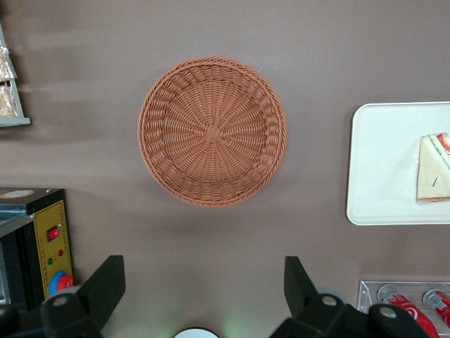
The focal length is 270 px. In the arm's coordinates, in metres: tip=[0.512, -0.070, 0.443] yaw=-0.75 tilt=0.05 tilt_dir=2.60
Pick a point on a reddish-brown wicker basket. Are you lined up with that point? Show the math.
Reddish-brown wicker basket: pixel (211, 130)
Spot straight below the gripper: (229, 162)
Gap right in the picture ≈ -0.036 m
Gap up in the picture ≈ 0.068 m
Picture right, in the arm's axes = (cos(yaw), sin(yaw)) = (cos(-0.75), sin(-0.75)) = (0.732, -0.682)
Picture up, in the arm's axes = (-sin(yaw), cos(yaw)) = (0.682, 0.732)
Move = gap right × picture right + gap up × picture up = -0.036 × (0.732, -0.682) + 0.068 × (0.682, 0.732) = (0.020, 0.074) m
Goal = tip + move = (0.512, -0.070) + (0.020, 0.074) = (0.532, 0.004) m
Length of the move = √(0.020² + 0.074²) = 0.077 m
Lined up (within 0.02 m)? 0.077 ≥ 0.02, so no
